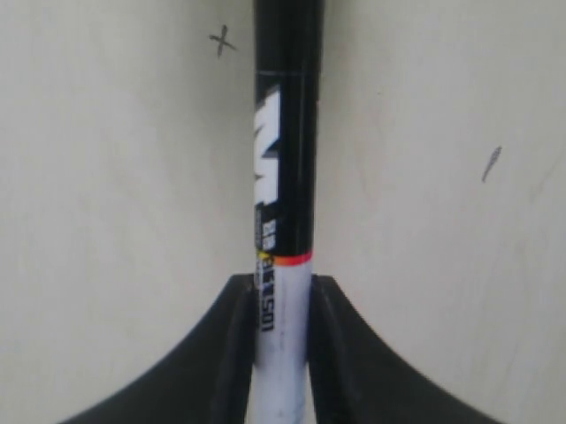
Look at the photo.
The surface at (377,158) and the surface at (461,208): distance (inches)? Number only.
Answer: 1.5
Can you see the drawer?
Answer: nope
What is the direct line distance between the marker at (285,195) and the surface at (167,94) (inches)? Number only.
Answer: 3.1
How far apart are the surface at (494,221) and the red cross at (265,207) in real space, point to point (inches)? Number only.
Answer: no red cross in this image
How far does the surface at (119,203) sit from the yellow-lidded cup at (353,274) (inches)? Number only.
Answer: not in frame
depth from camera for the surface at (91,218)
I need it in inches. Number only.
Answer: 6.5
